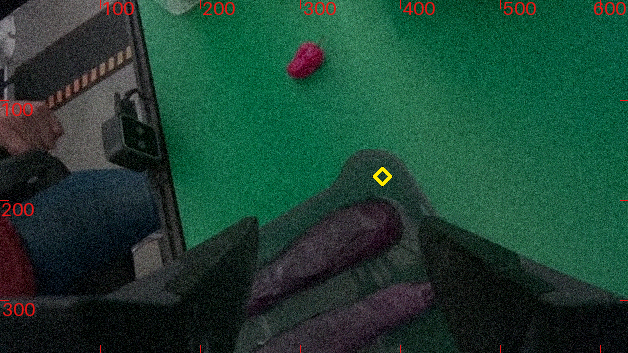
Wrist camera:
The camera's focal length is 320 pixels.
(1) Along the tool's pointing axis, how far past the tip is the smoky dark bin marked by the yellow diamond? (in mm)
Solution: 102 millimetres
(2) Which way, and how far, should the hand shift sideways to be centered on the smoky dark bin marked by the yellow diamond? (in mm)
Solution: 32 millimetres right
